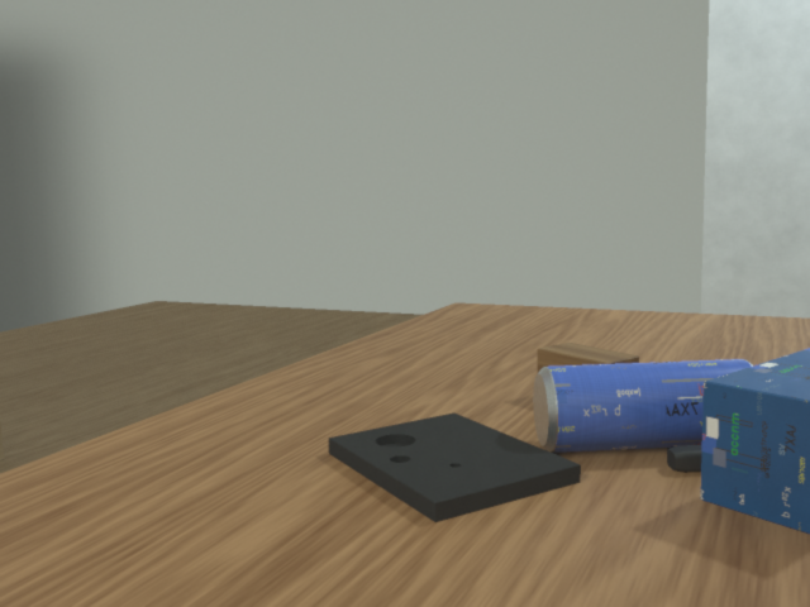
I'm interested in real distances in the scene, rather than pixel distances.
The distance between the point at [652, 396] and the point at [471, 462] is 12 cm.
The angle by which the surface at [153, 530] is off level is 0 deg.
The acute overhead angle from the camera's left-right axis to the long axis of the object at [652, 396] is 3 deg.
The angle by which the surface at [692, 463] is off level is 89 deg.
